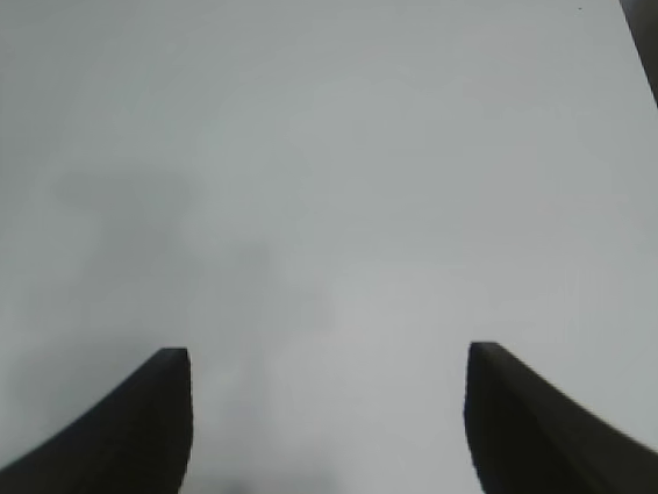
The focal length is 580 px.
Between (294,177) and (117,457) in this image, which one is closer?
(117,457)

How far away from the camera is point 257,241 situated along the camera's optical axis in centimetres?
40.4

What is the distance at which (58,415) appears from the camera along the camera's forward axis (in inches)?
13.53

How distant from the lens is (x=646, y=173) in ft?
1.435

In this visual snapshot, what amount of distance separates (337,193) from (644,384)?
0.750 feet

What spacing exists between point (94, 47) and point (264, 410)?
0.351 meters

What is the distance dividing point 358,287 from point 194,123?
190mm

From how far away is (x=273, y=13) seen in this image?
20.62 inches

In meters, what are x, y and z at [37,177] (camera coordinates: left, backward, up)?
(0.216, -0.428, 0.052)

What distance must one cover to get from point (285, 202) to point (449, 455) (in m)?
0.198

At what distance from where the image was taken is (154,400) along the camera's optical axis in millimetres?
96

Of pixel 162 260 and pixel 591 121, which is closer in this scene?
pixel 162 260

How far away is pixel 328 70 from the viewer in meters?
0.488

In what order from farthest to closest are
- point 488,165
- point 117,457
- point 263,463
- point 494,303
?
point 488,165 > point 494,303 > point 263,463 > point 117,457

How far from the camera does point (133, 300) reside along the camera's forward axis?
380mm

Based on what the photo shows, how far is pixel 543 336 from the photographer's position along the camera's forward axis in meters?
0.373

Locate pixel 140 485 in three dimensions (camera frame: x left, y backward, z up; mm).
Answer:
(29, -91, -37)

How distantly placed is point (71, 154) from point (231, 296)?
0.177m

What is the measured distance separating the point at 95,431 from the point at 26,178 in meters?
0.400

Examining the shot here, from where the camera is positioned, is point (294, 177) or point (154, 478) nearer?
point (154, 478)

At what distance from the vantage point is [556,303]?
0.384 meters

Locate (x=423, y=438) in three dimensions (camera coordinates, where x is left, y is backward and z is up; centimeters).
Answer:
(-5.4, -34.1, -11.0)

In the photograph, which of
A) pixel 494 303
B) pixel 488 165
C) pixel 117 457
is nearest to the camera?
pixel 117 457
